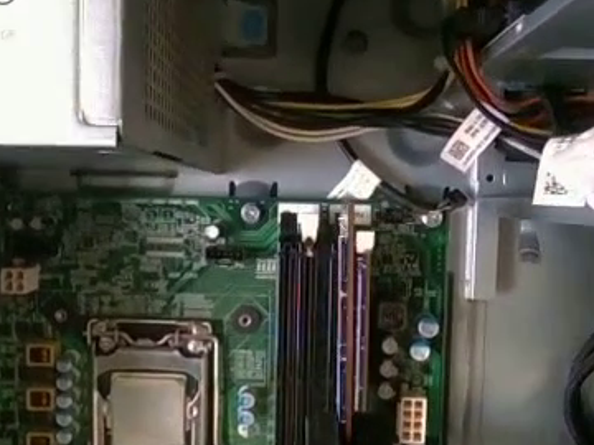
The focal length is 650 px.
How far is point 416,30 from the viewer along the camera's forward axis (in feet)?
0.880

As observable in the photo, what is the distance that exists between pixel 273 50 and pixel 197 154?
8.1 centimetres

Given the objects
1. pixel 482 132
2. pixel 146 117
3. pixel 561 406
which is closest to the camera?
pixel 146 117

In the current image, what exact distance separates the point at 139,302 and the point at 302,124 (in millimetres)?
97

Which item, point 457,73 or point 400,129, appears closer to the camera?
point 457,73

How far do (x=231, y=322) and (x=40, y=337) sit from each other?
78mm

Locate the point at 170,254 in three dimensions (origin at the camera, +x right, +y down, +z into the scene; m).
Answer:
(-0.051, 0.013, 0.262)

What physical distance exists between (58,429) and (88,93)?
0.191m

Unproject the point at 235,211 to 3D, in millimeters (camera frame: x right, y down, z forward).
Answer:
(-25, -4, 261)

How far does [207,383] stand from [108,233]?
0.072m

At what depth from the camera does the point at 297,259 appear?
255 millimetres

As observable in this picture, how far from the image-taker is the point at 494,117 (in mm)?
228

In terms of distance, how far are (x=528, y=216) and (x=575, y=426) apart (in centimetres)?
9.8

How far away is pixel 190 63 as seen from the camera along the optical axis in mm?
195

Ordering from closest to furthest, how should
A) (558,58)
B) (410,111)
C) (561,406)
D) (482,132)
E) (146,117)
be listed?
(146,117) < (558,58) < (482,132) < (410,111) < (561,406)

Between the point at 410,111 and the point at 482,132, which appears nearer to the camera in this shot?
the point at 482,132

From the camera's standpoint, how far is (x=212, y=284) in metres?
0.262

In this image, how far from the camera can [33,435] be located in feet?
0.844

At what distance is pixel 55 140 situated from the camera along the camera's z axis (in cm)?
11.8

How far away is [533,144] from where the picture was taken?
0.799 ft

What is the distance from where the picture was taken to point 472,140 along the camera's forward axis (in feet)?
0.769

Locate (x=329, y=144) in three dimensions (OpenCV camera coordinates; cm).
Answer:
(1.3, -3.2, 26.7)

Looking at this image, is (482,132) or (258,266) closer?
(482,132)
